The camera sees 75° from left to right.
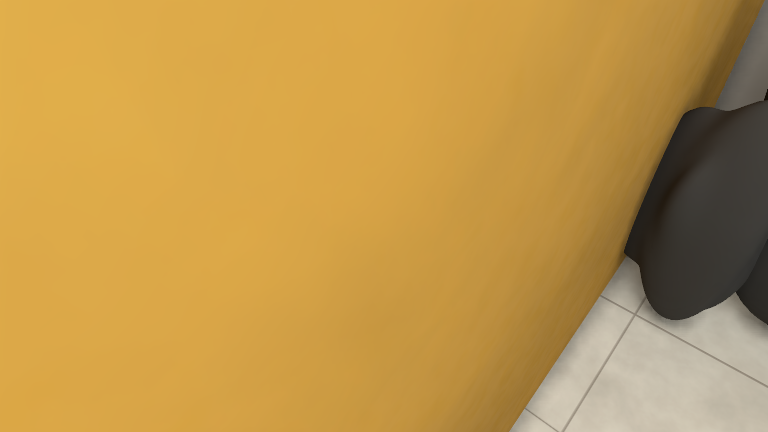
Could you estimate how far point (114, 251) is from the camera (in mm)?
161

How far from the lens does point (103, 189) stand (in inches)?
5.86

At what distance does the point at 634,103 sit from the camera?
642mm

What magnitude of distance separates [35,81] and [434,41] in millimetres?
171

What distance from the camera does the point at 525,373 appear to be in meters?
0.997

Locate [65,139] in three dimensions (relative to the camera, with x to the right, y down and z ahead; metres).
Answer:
(-0.085, -0.020, 0.134)

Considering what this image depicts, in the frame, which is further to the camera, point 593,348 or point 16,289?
point 593,348

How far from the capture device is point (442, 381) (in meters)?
0.542

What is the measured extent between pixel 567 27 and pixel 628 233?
1038mm

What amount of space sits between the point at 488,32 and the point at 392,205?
0.360ft

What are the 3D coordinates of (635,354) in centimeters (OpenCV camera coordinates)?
(65.7, 36.2, 131.5)

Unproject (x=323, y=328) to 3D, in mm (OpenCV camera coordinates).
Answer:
(-35, 65, 289)

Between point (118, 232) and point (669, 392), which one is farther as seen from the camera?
point (669, 392)

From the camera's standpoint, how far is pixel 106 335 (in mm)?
174

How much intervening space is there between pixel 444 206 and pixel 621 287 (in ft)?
4.220

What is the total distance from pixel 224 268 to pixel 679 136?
1090 mm

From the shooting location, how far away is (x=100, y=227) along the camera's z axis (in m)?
0.154

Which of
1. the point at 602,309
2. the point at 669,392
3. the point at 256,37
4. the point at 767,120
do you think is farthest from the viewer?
the point at 602,309

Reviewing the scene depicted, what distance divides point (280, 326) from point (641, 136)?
2.370 feet

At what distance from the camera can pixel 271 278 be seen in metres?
0.230

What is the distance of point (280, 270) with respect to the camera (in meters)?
0.233

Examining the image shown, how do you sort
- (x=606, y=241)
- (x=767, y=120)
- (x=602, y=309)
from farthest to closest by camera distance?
(x=602, y=309) → (x=606, y=241) → (x=767, y=120)

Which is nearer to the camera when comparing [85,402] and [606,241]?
[85,402]
